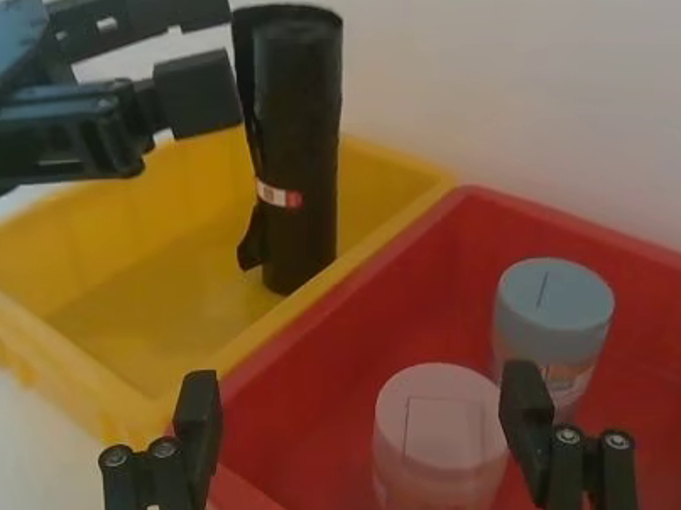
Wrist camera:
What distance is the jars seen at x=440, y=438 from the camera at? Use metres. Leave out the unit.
0.226
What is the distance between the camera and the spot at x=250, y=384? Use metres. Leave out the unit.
0.265
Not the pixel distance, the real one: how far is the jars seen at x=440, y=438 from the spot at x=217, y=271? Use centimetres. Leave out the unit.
24.0
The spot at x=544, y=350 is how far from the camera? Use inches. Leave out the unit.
11.0
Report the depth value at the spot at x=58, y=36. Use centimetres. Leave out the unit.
21.1
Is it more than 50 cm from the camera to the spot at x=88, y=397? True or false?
False
